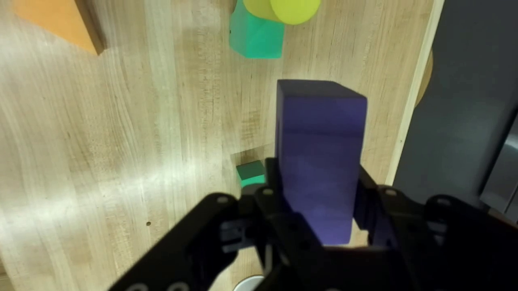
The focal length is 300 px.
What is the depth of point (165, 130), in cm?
37.4
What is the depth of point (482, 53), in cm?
176.8
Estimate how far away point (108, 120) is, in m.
0.349
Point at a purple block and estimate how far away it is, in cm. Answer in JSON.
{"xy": [322, 133], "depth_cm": 13.8}
